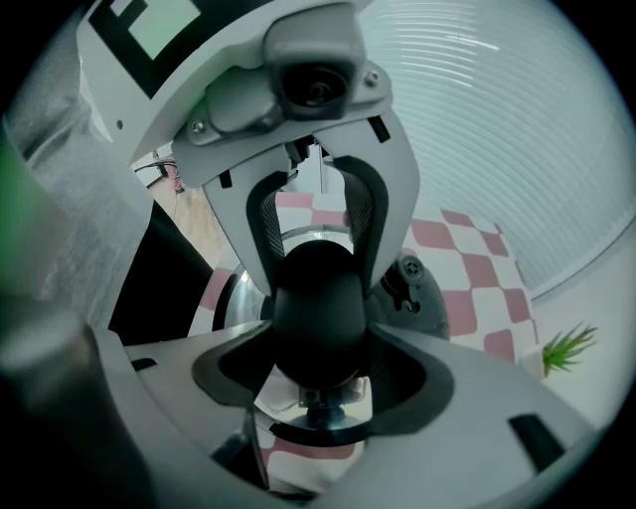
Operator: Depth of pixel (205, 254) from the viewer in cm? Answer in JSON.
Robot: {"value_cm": 115.1}
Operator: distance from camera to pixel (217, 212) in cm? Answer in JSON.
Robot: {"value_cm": 7.1}
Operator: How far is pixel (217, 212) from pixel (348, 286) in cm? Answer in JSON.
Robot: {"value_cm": 9.7}
